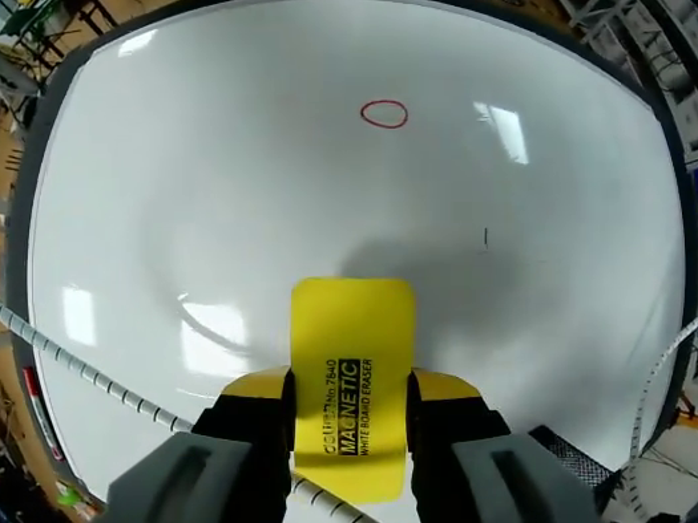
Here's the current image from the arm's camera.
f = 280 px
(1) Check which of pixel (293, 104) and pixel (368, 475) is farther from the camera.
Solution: pixel (293, 104)
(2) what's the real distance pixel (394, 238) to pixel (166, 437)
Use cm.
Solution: approx. 23.3 centimetres
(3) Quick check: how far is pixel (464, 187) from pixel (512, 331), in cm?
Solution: approx. 10.6 centimetres
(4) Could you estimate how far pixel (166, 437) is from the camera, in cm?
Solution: approx. 15.5 centimetres
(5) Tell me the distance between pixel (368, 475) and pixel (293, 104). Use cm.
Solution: approx. 21.7 centimetres
